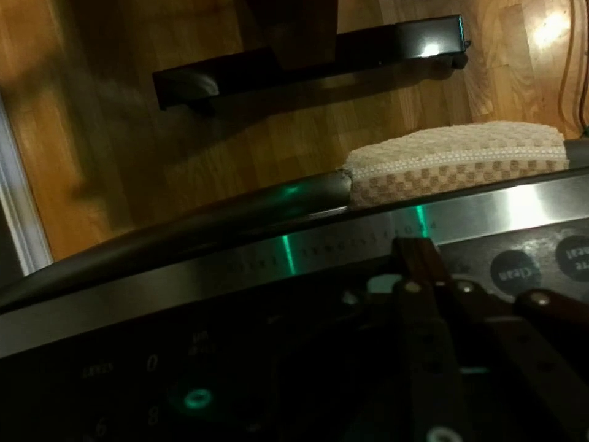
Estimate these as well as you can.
What's the camera's distance to the point at (486, 272)? Estimated at 166 millimetres.
Does the gap between the lens and the point at (124, 139) exceed 1800 millimetres? Nope
From the camera, how far is the point at (442, 19)? Depth: 839 millimetres.
Find the distance between the point at (206, 94) and the camera. The point at (206, 94) sits about 897 millimetres away.
Distance of the point at (33, 87) from camera < 500 millimetres? Nope
camera to the point at (494, 96) distance pls 971 millimetres.
depth of the point at (122, 133) I'd say 1043 millimetres.
Quick check: how far is the point at (124, 139) from the point at (206, 94)? 263 millimetres
